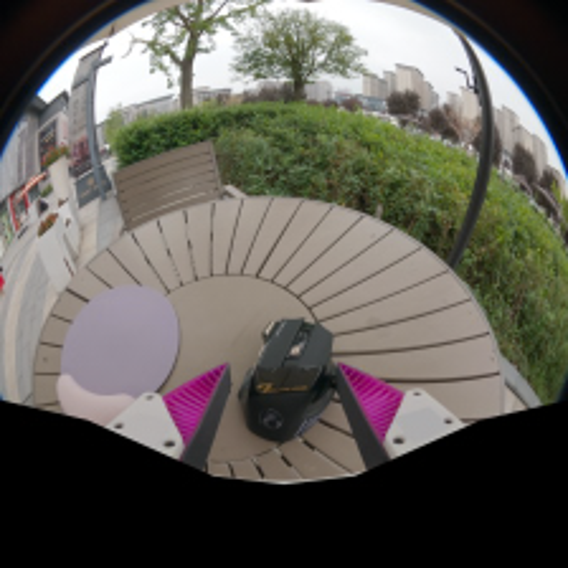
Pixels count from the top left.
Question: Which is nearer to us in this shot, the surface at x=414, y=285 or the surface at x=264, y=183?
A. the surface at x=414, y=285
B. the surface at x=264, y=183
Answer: A

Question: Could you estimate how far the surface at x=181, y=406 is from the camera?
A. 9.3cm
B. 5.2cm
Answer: A

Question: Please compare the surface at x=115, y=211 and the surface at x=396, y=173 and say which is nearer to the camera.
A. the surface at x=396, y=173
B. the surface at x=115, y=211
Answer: A

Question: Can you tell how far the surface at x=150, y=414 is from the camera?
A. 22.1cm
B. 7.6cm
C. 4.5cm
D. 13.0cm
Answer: B

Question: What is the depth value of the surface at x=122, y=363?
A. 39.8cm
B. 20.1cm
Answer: B

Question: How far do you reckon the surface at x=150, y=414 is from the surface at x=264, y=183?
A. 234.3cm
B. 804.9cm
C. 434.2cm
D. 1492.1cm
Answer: A

